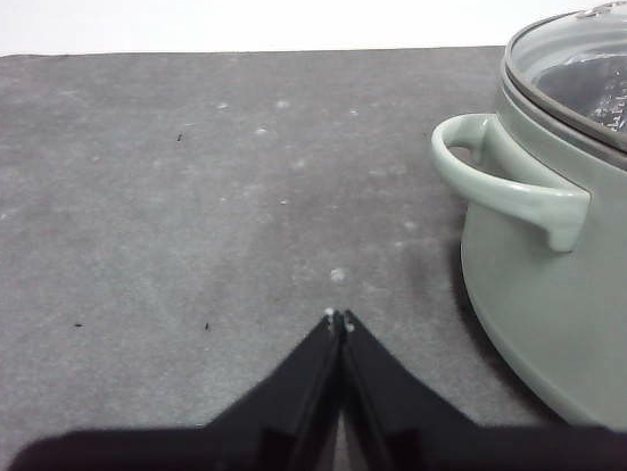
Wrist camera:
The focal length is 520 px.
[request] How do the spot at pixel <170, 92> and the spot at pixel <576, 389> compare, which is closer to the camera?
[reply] spot at pixel <576, 389>
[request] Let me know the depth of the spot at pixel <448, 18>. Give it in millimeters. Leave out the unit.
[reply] 727
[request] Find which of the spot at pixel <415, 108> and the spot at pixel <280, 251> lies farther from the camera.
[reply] spot at pixel <415, 108>
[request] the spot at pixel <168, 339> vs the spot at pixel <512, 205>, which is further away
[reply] spot at pixel <168, 339>
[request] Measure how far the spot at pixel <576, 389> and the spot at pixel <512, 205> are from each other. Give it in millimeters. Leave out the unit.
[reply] 82
